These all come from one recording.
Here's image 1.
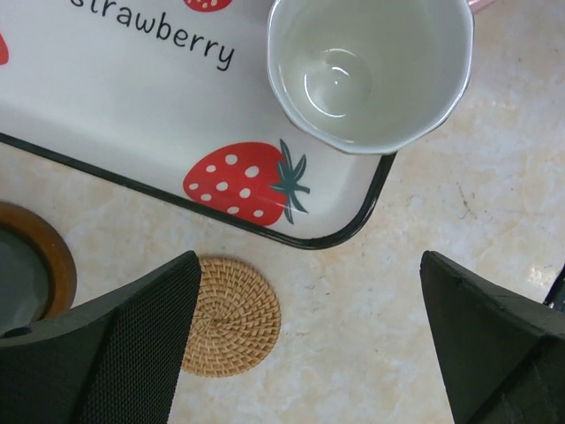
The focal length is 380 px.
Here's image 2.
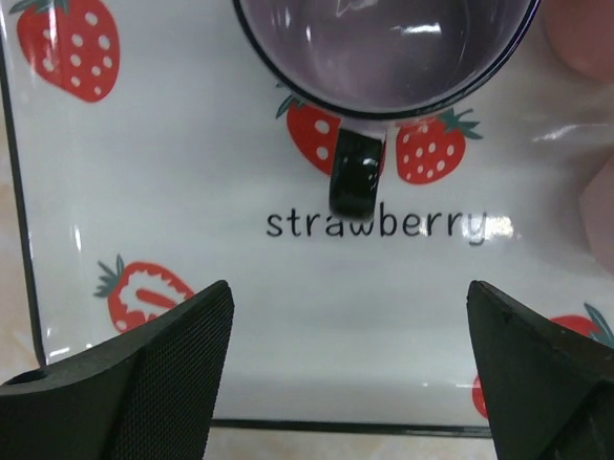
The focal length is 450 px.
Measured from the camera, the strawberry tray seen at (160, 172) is 9.3 inches away.
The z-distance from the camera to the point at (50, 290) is 9.8 inches.
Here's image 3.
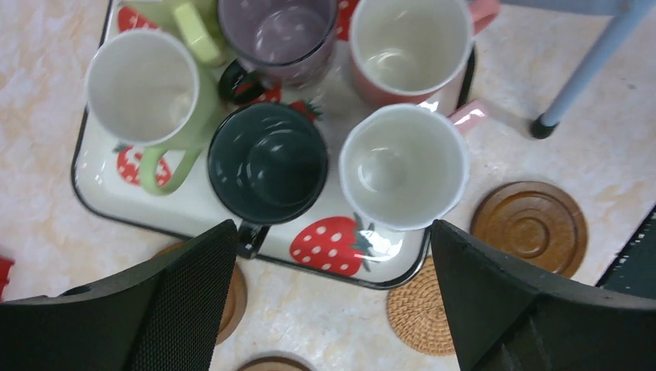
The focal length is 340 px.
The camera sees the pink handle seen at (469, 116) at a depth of 9.1 inches.
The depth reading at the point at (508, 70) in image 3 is 12.8 inches.
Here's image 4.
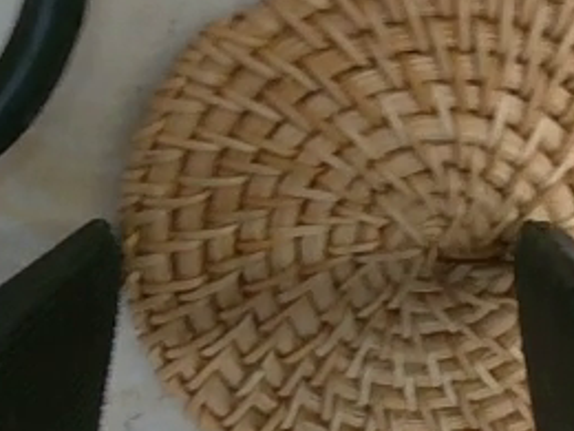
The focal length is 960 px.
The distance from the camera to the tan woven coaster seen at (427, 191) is 5.7 inches.
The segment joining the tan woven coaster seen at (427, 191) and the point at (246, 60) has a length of 1.3 inches.
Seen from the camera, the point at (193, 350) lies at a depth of 6.2 inches.
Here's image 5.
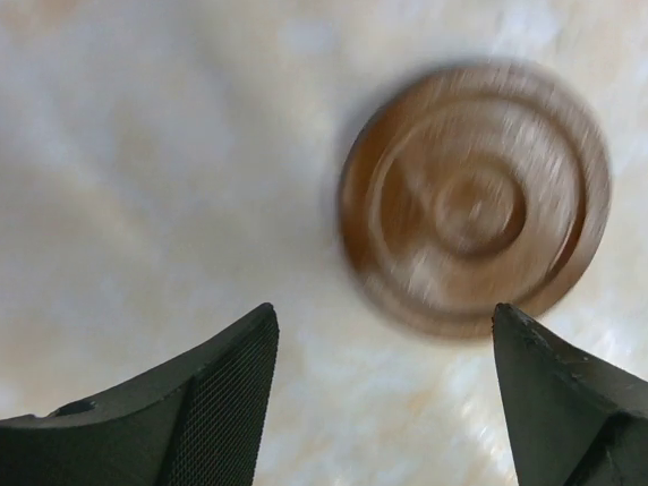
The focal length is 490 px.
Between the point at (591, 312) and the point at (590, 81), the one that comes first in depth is the point at (590, 81).
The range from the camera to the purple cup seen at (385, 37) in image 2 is 7.9 inches.
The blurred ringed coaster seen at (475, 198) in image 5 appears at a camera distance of 7.2 inches.
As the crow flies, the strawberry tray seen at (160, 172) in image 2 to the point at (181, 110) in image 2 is 1.3 inches.
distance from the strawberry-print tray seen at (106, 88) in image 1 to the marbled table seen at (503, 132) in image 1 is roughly 11.0 inches
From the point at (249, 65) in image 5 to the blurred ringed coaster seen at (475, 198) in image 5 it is 3.7 inches.
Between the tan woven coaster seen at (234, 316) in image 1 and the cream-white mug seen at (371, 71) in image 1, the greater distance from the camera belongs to the tan woven coaster.
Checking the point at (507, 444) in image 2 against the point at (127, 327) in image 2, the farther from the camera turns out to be the point at (127, 327) in image 2.
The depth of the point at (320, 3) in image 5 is 6.4 inches.
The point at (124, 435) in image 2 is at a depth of 3.2 inches.
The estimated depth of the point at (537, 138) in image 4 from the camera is 5.6 inches.
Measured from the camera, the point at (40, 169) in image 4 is 6.0 inches away.
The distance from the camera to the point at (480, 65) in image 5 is 6.8 inches.
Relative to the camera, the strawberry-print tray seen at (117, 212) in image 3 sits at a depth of 13.4 inches.
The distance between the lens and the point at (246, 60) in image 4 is 5.5 inches.
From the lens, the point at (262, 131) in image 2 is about 8.8 inches away.
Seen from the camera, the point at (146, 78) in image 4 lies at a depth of 5.8 inches.
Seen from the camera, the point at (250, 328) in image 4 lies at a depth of 6.1 inches.
